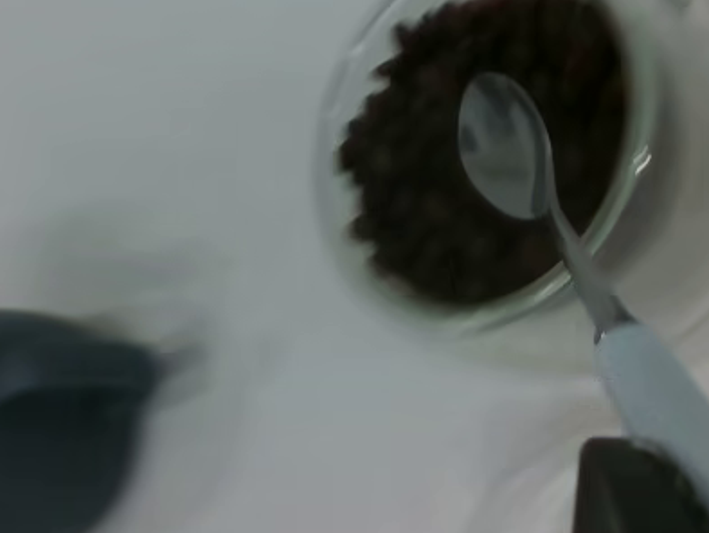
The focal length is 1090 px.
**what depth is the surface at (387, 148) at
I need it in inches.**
10.5 inches.

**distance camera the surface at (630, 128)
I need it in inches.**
9.0 inches.

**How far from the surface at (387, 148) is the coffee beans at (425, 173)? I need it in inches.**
0.5 inches.

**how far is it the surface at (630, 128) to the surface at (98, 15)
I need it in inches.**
12.4 inches.

